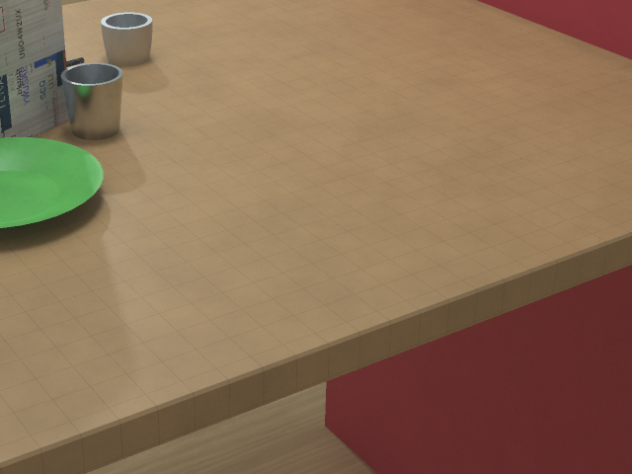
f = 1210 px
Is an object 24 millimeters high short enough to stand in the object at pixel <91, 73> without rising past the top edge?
Yes
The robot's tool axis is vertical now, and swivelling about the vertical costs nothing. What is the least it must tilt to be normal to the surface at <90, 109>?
84°
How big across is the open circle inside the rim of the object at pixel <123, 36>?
42 millimeters
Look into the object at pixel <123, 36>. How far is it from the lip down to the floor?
38 millimeters
